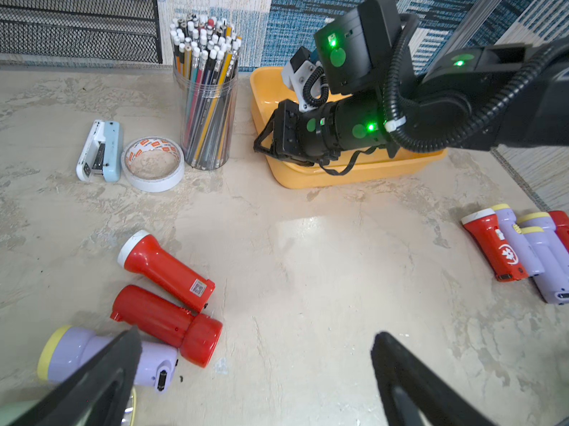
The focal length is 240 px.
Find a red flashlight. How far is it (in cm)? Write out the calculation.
Pixel: (143, 257)
Edges: (125, 243), (207, 300)
Apparent size = sqrt((207 - 125)**2 + (300 - 243)**2) = 100 px
Actual size ~ 11.5 cm
Depth = focal length * actual size / apparent size = 240 * 11.5 / 100 = 27.6 cm
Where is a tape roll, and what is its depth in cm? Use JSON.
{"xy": [141, 145], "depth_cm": 39.4}
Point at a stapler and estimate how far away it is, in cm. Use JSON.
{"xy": [100, 157], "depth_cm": 36.0}
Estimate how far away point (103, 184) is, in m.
0.362
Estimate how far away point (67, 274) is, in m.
0.295
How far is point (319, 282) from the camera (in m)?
0.350
